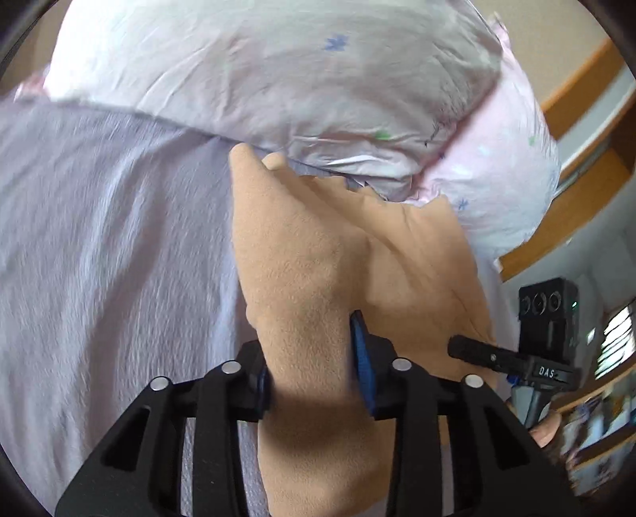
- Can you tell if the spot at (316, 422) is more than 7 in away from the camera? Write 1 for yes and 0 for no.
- 0
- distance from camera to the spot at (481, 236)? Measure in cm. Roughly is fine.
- around 44 cm
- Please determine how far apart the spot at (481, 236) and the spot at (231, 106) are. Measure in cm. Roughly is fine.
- around 52 cm
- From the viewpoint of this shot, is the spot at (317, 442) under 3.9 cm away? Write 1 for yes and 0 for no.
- 0
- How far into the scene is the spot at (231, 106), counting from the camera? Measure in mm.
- around 163 mm
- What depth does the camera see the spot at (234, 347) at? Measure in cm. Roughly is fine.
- around 12 cm
